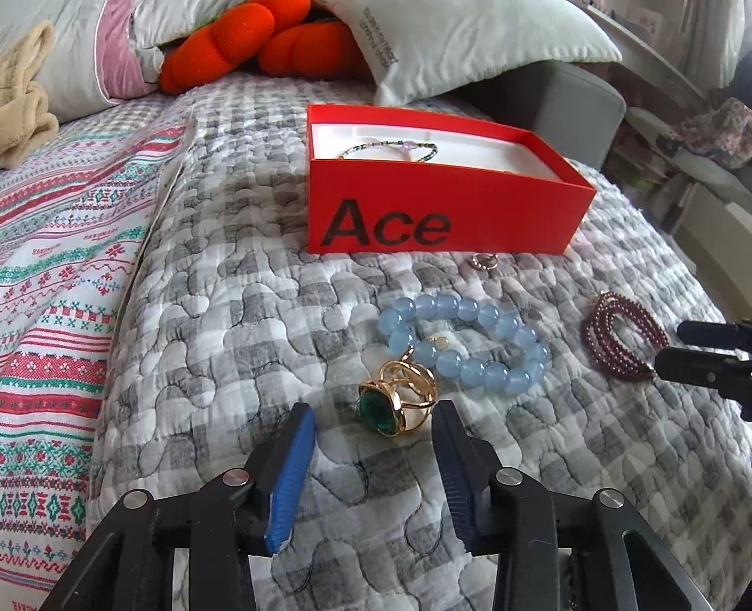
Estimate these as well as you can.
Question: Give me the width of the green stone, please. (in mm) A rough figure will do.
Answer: 15 millimeters

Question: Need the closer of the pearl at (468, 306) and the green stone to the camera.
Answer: the green stone

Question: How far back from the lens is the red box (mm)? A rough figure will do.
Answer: 168 millimeters

